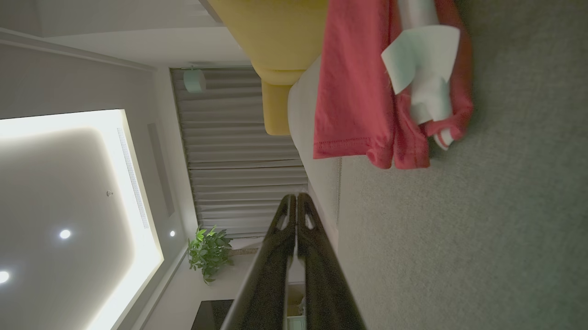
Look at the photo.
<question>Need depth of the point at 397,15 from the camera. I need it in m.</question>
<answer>0.135 m</answer>
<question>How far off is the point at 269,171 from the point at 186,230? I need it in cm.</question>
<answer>192.9 cm</answer>
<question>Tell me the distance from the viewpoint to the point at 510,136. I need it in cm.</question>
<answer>10.6 cm</answer>
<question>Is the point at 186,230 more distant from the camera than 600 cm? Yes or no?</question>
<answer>no</answer>
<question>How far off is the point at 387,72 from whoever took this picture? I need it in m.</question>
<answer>0.143 m</answer>
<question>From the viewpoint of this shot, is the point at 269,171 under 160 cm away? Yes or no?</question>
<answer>no</answer>
